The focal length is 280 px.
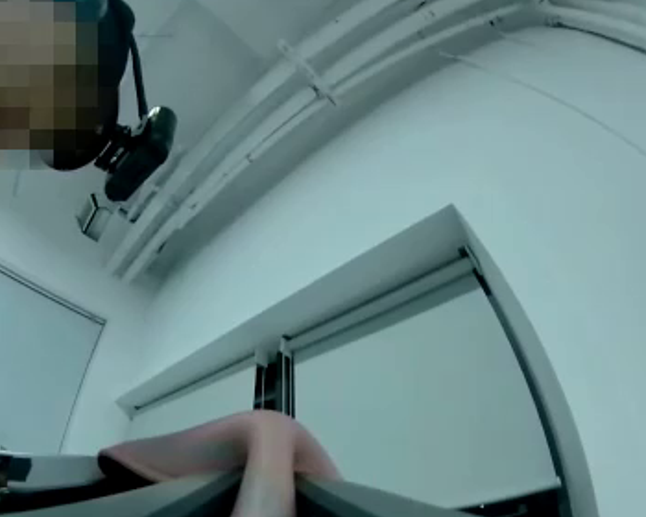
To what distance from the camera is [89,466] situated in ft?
0.361

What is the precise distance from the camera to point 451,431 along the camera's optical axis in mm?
552

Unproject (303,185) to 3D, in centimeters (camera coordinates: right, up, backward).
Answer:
(-8.9, 35.7, -139.4)

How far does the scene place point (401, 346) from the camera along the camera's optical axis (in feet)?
2.549

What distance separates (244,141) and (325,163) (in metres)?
0.469

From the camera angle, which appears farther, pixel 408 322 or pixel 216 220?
pixel 216 220

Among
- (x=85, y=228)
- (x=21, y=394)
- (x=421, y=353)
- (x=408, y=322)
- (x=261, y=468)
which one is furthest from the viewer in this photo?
(x=85, y=228)

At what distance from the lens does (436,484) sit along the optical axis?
482mm

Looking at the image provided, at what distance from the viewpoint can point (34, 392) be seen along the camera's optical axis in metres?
0.972

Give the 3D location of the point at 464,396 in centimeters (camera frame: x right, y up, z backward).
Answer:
(35.1, -30.6, -59.2)

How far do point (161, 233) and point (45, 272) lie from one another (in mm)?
941

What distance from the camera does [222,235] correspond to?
172.2cm

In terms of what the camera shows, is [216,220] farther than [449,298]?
Yes

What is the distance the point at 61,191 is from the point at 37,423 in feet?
6.500

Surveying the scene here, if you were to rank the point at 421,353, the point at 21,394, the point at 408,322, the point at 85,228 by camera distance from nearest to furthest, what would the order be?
1. the point at 421,353
2. the point at 408,322
3. the point at 21,394
4. the point at 85,228

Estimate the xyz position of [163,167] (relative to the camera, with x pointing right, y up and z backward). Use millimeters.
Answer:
(-1056, 681, -1754)

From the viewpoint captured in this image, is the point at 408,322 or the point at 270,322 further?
the point at 270,322

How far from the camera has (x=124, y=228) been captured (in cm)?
191.3

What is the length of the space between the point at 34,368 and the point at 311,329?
5.712 ft

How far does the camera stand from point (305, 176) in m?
1.454

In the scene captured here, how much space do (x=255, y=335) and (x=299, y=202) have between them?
0.639 meters

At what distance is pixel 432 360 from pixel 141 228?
6.181 feet

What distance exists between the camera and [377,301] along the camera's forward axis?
89.1 centimetres
